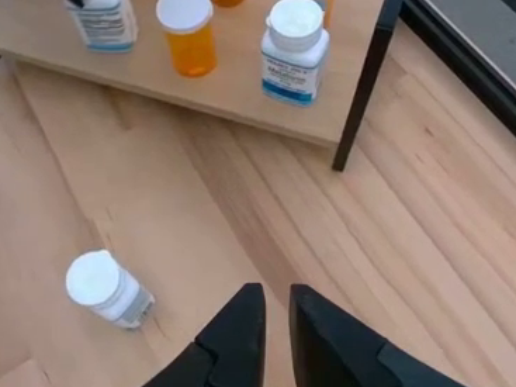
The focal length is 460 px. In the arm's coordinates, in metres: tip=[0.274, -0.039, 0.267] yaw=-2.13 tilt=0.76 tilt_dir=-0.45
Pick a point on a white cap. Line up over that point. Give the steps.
White cap: at (182, 6)
Spot straight below the gripper: (282, 379)
Error right in the picture ≈ -0.071 m
Error up in the picture ≈ 0.277 m
Picture right, in the arm's axes = (cos(yaw), sin(yaw)) = (cos(-2.13), sin(-2.13)) = (-0.531, -0.848)
Picture up, in the arm's axes = (-sin(yaw), cos(yaw)) = (0.848, -0.531)
Move = error right × picture right + error up × picture up = -0.071 × (-0.531, -0.848) + 0.277 × (0.848, -0.531) = (0.273, -0.087) m
Target = tip + move = (0.274, -0.039) + (0.273, -0.087) = (0.547, -0.126) m
Length of the move = √(0.273² + (-0.087)²) = 0.287 m
Lined up already (within 0.02 m)? 0.287 ≥ 0.02, so no
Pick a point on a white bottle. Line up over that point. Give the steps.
White bottle: at (294, 38)
Spot straight below the gripper: (282, 379)
Error right in the picture ≈ 0.017 m
Error up in the picture ≈ 0.225 m
Picture right, in the arm's axes = (cos(yaw), sin(yaw)) = (cos(-2.13), sin(-2.13)) = (-0.531, -0.848)
Picture up, in the arm's axes = (-sin(yaw), cos(yaw)) = (0.848, -0.531)
Move = error right × picture right + error up × picture up = 0.017 × (-0.531, -0.848) + 0.225 × (0.848, -0.531) = (0.182, -0.134) m
Target = tip + move = (0.274, -0.039) + (0.182, -0.134) = (0.456, -0.173) m
Length of the move = √(0.182² + (-0.134)²) = 0.226 m
Lined up already (within 0.02 m)? 0.226 ≥ 0.02, so no
